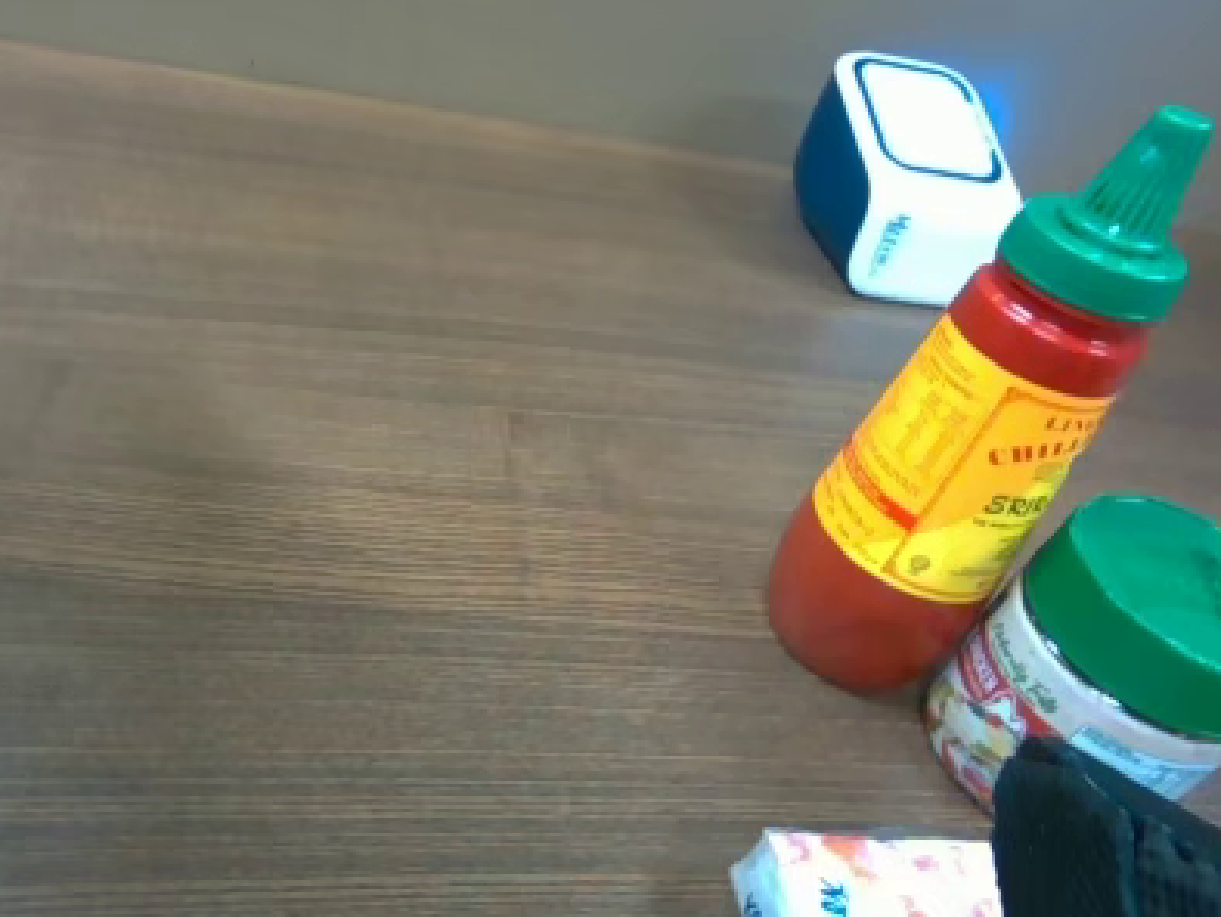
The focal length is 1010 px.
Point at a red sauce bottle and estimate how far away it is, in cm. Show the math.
Location: (921, 512)
Edge pixels: (812, 671), (1201, 115)
Size in pixels = sqrt((1201 - 812)**2 + (671 - 115)**2) = 679 px
Physical size ~ 18.1 cm
Depth = focal length * physical size / size in pixels = 1010 * 18.1 / 679 = 26.9 cm
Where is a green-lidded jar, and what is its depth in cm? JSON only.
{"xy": [1148, 645], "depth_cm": 24.2}
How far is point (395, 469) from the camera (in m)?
0.358
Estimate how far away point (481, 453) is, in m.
0.372
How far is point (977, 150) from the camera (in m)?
0.523
